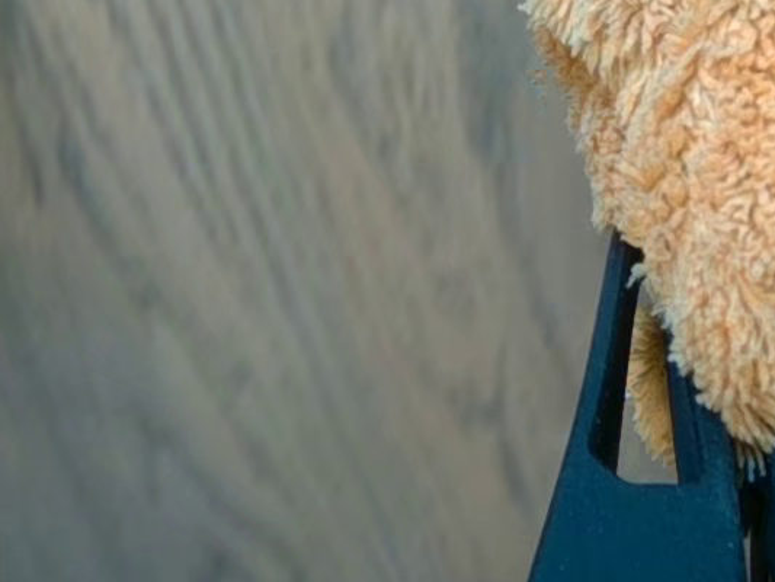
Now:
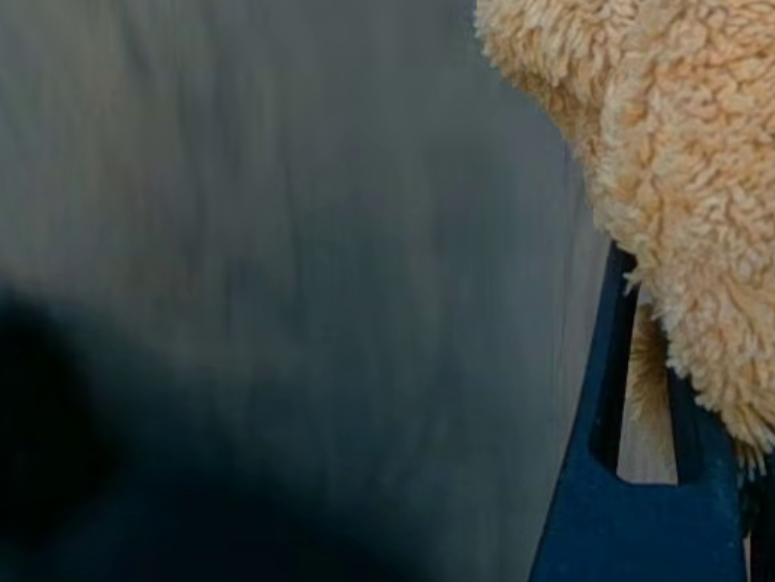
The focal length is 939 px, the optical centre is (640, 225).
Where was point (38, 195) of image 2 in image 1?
out of view
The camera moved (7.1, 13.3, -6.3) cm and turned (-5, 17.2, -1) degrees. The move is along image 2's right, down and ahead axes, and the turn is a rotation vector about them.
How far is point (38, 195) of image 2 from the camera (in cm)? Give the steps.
In image 1: out of view, so can't triangulate
Depth ≈ 43.7 cm
